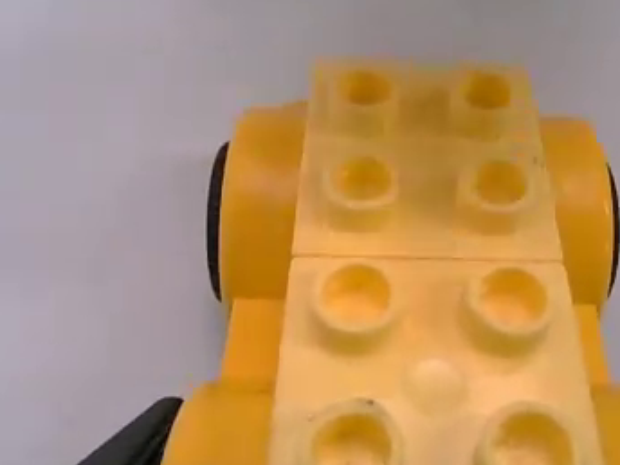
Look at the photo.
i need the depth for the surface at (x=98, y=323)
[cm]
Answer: Looks like 12.5 centimetres.
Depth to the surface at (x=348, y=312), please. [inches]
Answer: Depth: 3.1 inches.
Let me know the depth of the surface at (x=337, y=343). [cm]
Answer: Roughly 7.4 centimetres.
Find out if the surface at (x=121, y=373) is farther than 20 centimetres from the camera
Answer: no
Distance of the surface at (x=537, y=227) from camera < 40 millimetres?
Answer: no
